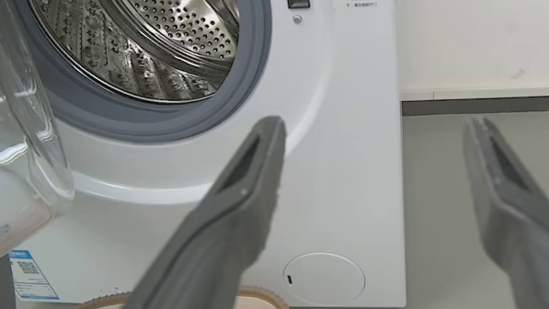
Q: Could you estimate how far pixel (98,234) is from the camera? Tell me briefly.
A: Pixel (98,234) sits 69.0 centimeters from the camera.
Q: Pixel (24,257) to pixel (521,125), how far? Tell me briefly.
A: The Euclidean distance from pixel (24,257) to pixel (521,125) measures 100.2 centimeters.
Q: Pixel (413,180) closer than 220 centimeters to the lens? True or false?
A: true
